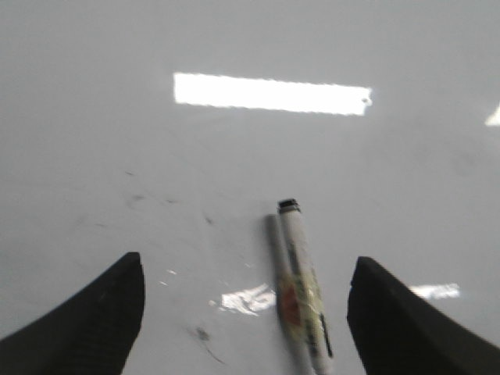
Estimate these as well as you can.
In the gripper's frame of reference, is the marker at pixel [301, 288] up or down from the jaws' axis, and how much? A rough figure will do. I'd say 92 millimeters down.
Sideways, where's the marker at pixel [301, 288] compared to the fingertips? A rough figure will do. From here, 36 millimeters to the right.
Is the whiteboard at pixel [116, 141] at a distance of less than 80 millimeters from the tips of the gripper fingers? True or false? false
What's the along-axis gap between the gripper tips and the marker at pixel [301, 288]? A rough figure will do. Around 117 millimeters forward.
